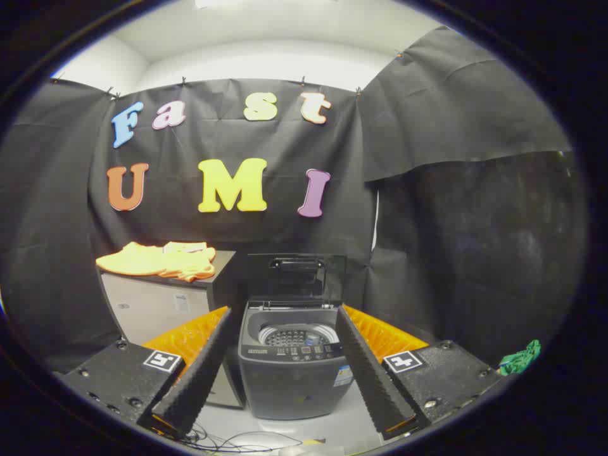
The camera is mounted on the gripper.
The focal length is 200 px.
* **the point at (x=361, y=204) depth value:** 104.6 cm.
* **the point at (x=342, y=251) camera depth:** 109.4 cm.
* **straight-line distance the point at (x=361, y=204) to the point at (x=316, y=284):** 56.8 cm.
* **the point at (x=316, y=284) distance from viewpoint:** 70.0 cm.
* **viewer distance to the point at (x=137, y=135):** 73.6 cm.
